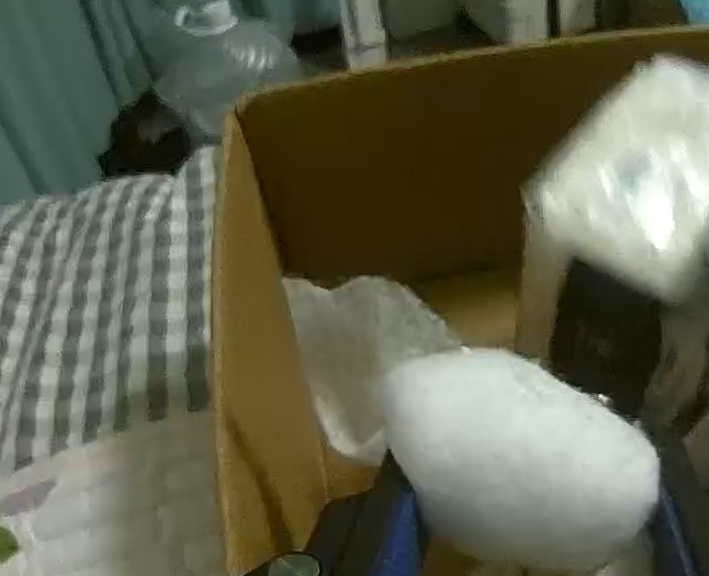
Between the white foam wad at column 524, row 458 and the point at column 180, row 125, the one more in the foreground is the white foam wad at column 524, row 458.
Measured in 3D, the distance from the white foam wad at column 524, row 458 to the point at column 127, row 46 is 211.2 centimetres.
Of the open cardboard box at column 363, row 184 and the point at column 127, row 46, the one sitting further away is the point at column 127, row 46.
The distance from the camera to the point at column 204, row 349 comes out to 28.7 centimetres.
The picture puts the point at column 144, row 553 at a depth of 22.7 centimetres.
